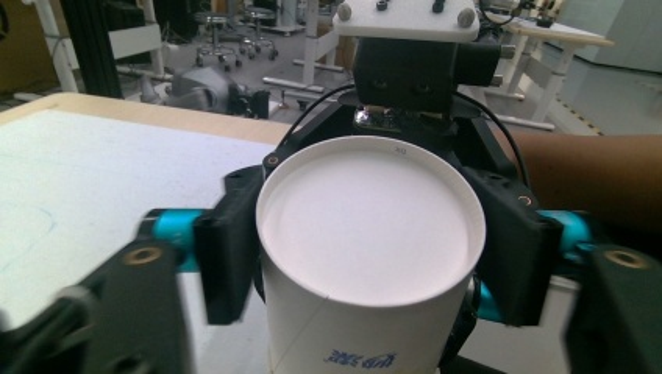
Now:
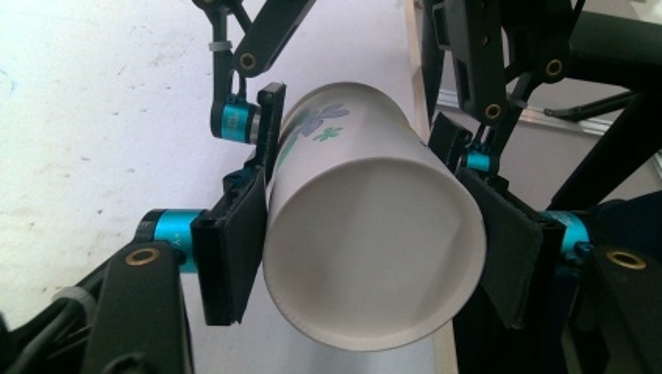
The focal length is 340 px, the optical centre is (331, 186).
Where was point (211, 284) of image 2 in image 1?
on the gripper
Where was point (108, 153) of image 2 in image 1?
hidden
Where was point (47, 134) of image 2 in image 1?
[66, 271]
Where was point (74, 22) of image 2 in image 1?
[121, 176]
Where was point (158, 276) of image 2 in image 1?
on the gripper
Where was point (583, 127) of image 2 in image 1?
hidden
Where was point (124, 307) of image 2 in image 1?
on the gripper
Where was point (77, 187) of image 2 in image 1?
hidden
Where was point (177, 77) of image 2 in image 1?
hidden
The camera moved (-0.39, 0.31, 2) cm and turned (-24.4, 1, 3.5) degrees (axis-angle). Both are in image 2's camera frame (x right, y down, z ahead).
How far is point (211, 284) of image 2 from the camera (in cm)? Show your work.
Match in image 1: it moves with the camera, so can't triangulate
Depth: about 7.5 cm
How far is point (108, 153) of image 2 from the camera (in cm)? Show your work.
Match in image 1: hidden, so can't triangulate
Depth: about 22.7 cm
